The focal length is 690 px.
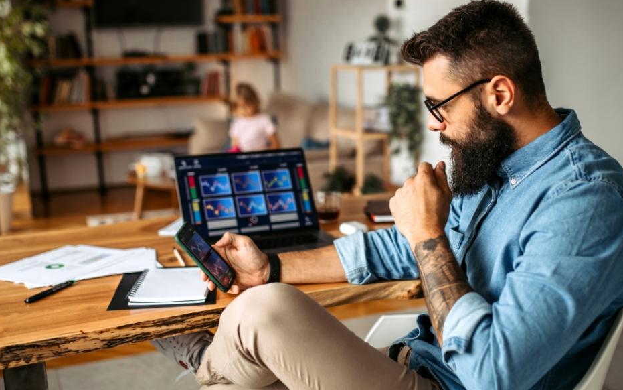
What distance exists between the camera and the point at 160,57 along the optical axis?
278 inches

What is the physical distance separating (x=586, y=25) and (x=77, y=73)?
4.95 metres

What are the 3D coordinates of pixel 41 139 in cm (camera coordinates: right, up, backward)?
(-267, 55, -692)

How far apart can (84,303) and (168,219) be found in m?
0.73

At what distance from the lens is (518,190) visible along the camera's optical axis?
4.24 ft

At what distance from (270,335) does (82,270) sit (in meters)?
0.63

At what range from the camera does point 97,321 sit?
132 centimetres

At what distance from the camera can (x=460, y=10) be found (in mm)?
1312

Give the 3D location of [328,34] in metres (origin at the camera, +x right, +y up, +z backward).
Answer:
(0.16, 1.50, -6.48)

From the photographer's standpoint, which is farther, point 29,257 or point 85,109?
point 85,109

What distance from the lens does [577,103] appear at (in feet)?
11.5

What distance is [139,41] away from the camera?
7.21 meters

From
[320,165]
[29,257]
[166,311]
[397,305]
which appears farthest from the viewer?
[320,165]

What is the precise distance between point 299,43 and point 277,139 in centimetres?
195

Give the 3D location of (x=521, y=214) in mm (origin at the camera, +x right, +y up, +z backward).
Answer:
(378, -34, -1229)

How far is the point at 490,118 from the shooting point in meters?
1.30

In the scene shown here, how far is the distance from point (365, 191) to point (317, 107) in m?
1.72

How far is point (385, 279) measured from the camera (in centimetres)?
159

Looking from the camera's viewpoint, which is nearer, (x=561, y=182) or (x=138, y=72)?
(x=561, y=182)

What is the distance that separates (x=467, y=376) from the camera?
1098 millimetres

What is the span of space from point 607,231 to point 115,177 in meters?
6.73

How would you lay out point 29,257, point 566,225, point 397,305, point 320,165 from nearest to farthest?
point 566,225, point 29,257, point 397,305, point 320,165

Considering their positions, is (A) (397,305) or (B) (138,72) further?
(B) (138,72)
